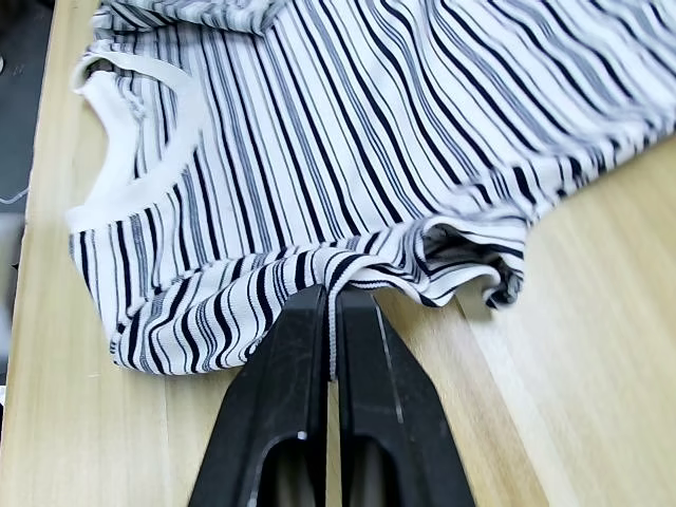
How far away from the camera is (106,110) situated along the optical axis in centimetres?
21.3

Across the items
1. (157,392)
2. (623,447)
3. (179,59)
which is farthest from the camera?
(179,59)

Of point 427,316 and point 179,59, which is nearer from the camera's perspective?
point 427,316

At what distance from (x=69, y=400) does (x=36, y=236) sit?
11.5cm

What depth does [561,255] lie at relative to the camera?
130 millimetres

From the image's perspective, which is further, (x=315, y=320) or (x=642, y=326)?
(x=642, y=326)

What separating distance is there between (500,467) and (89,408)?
182mm

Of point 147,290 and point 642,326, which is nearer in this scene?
point 642,326

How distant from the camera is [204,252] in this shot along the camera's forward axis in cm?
16.7

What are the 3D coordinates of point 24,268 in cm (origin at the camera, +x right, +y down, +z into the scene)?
(-19.4, -0.2, 19.6)

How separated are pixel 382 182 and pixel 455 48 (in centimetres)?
8.9

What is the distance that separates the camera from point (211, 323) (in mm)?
136

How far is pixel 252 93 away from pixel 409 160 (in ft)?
0.373

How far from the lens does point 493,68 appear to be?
16.4 centimetres

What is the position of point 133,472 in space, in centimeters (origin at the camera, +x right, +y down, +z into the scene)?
(-8.9, 8.7, 13.9)

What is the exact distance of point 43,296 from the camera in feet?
0.607

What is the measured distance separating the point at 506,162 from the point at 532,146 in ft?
0.046

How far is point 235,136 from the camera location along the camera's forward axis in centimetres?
19.2

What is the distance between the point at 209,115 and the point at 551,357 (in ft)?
0.731

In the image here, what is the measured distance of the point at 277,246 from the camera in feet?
0.516

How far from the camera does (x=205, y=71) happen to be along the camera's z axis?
0.221 metres

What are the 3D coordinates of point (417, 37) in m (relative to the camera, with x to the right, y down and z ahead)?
(0.045, -0.133, 0.181)

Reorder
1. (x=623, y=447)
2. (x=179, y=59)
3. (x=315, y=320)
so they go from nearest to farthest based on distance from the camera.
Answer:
(x=315, y=320) < (x=623, y=447) < (x=179, y=59)
